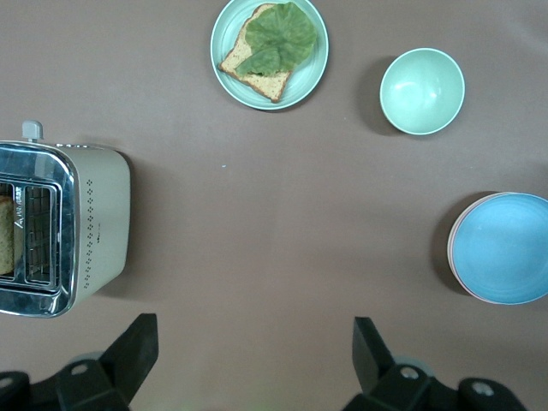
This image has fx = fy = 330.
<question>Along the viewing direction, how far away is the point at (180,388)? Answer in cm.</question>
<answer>68.3</answer>
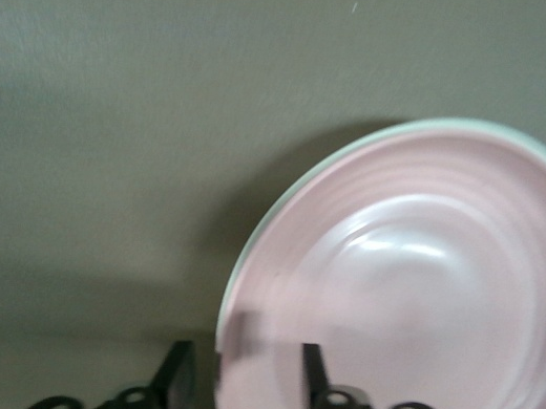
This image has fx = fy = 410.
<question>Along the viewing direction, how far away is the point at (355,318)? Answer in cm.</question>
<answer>18.2</answer>
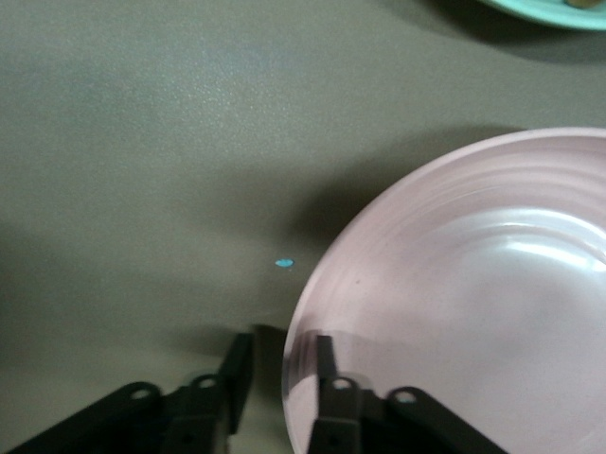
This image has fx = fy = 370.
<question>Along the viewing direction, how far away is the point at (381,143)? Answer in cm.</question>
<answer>15.0</answer>
